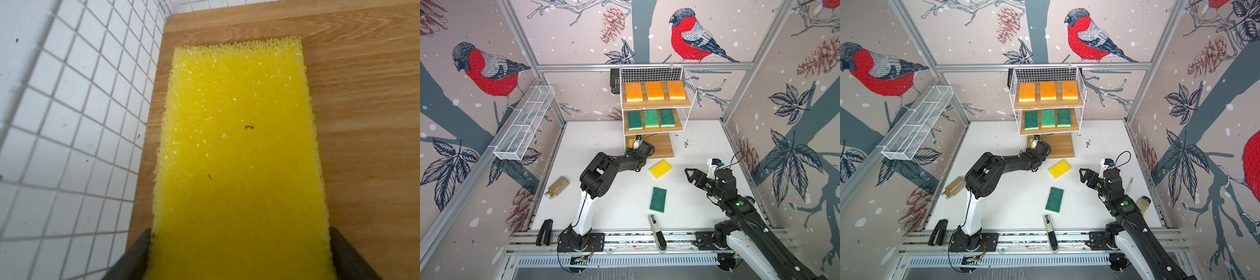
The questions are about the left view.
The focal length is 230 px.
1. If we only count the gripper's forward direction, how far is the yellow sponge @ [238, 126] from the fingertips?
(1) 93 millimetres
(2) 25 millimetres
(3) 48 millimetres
2
